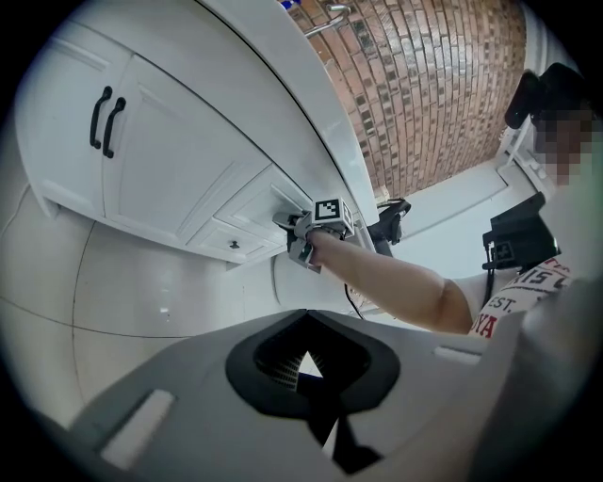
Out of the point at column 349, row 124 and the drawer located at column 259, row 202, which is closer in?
point at column 349, row 124
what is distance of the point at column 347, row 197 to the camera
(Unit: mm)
386
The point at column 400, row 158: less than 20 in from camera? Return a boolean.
False
